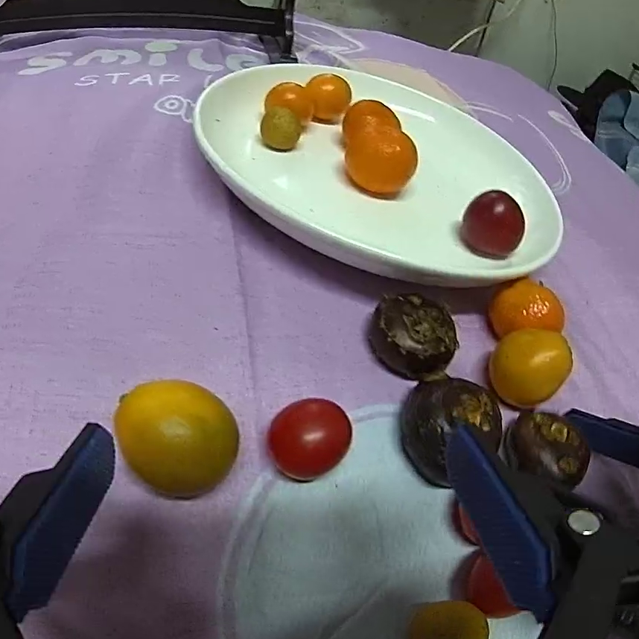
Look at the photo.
Destination is the white plate @ (409, 237). Moving the small yellow fruit @ (176, 432) there: closer to the camera or farther from the camera?
Farther.
Relative to the dark brown fruit @ (412, 331), tell me if the small yellow fruit @ (176, 432) is right or left in the image.
Left.
Is the small yellow fruit @ (176, 432) too wide for a parallel gripper with a 6 centimeters stroke?
No.
Imagine someone sliding the white plate @ (409, 237) over to the small yellow fruit @ (176, 432). Right or left, in the image?
Left.
To reach the red fruit @ (491, 226), which way would the small yellow fruit @ (176, 432) need to slide across the image, right or left?
Right.
To end up at the red fruit @ (491, 226), does the small yellow fruit @ (176, 432) have to move farther from the camera or closer to it?
Farther.
As seen in the frame, should the dark brown fruit @ (412, 331) be carried up or down to reach the red fruit @ (491, 226)?
Up.
